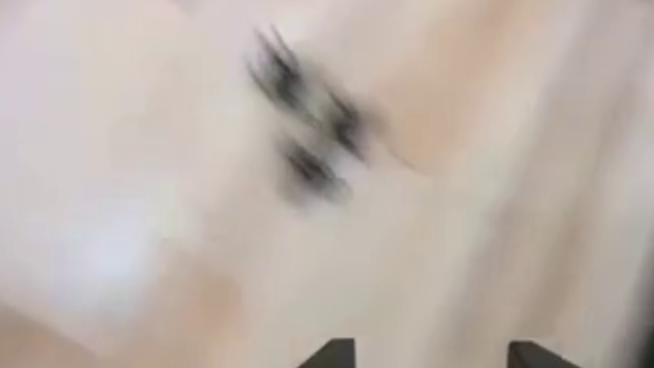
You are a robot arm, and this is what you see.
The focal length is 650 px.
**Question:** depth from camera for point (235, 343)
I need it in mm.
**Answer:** I'd estimate 255 millimeters.

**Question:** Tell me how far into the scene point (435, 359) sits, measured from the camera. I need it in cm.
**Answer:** Roughly 30.3 centimeters.

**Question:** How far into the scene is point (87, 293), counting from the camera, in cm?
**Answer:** Approximately 23.2 centimeters.

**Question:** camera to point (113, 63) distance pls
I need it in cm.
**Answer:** Maybe 24.7 centimeters.

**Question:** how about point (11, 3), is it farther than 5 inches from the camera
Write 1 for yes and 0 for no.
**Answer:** 1

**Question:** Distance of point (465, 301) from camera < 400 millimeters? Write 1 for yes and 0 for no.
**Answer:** 1

